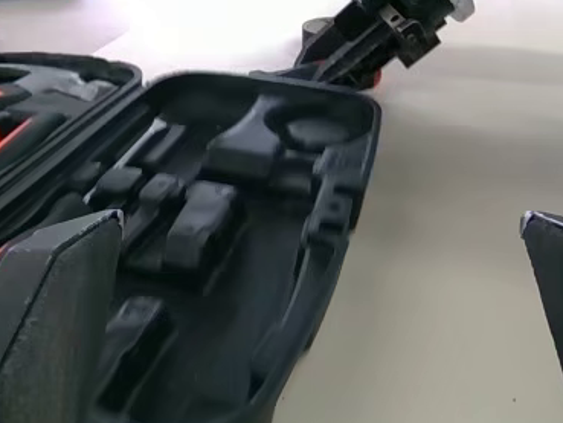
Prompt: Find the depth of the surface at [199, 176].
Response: 29.8cm

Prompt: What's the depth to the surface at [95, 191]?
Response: 26.8cm

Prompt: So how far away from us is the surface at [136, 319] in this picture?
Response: 20.2cm

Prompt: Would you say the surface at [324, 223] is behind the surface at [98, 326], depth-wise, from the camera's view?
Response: Yes

